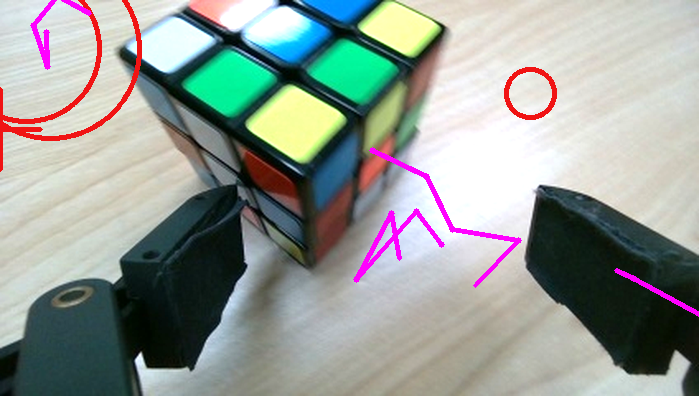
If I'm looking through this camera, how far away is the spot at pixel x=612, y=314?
0.069 meters
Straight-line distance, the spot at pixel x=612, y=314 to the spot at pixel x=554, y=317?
0.049 meters
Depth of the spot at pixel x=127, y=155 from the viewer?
0.133 meters
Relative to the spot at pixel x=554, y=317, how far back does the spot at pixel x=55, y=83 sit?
0.035 meters
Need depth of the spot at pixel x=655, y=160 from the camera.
0.145 meters
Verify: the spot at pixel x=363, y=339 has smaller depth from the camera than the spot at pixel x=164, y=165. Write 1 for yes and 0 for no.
1
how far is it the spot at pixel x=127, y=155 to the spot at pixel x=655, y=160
0.208 meters
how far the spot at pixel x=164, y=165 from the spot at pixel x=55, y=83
0.067 meters
